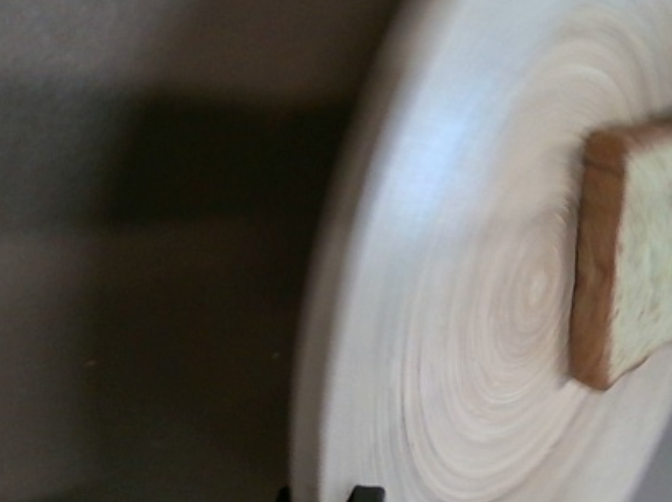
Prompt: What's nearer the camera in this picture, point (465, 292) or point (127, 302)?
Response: point (127, 302)

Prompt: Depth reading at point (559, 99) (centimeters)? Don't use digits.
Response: twenty centimetres

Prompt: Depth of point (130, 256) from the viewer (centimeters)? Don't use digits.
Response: fifteen centimetres

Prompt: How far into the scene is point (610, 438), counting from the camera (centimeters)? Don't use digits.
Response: thirty centimetres

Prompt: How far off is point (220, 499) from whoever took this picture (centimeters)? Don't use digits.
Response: eighteen centimetres

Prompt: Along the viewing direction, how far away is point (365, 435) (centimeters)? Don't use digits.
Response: sixteen centimetres

